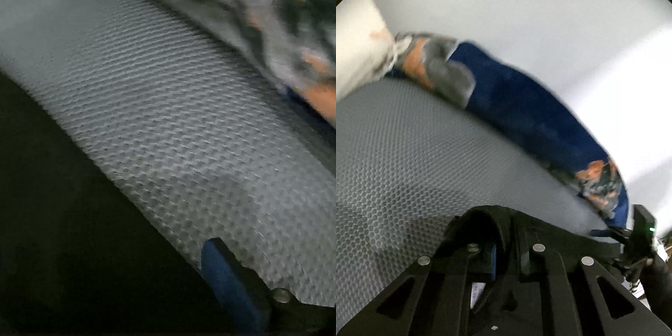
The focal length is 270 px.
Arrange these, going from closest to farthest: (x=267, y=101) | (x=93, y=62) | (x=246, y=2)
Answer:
(x=246, y=2) < (x=267, y=101) < (x=93, y=62)

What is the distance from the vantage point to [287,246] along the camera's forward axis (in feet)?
0.42

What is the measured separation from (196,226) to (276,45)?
0.11m

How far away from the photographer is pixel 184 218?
0.457ft

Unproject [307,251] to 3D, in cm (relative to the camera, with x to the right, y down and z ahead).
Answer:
(7.9, 4.4, 12.8)

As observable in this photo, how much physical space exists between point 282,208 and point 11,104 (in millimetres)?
188

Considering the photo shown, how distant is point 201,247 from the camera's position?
13.5 cm

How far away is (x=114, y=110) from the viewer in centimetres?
16.2

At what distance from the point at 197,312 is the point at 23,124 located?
0.16m

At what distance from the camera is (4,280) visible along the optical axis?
12.3 centimetres

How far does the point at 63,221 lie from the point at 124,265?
0.04m

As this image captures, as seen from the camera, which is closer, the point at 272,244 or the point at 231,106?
the point at 272,244

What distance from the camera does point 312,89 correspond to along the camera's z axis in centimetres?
12.0

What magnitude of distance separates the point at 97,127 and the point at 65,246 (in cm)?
7.4

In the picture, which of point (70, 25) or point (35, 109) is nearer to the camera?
point (35, 109)

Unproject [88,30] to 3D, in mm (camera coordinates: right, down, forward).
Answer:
(-58, -110, 186)

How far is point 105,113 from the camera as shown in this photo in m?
0.16

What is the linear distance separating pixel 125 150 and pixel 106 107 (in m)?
0.03

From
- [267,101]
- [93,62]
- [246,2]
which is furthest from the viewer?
[93,62]

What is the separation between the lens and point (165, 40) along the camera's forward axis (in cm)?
17.5

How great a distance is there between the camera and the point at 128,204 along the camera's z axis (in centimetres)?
14.2

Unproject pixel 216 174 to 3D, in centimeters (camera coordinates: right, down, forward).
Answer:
(2.7, 0.4, 14.5)
